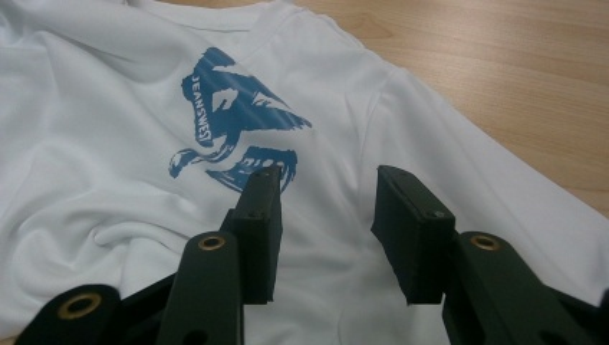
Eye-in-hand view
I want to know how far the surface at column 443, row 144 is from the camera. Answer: 0.114 metres
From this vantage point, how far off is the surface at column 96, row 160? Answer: 0.133 metres
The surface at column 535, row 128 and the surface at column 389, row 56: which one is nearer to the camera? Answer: The surface at column 535, row 128
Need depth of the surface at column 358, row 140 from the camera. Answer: 0.123 metres
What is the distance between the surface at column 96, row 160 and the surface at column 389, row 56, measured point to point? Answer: 0.154 metres
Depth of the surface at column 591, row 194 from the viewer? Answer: 0.123 metres
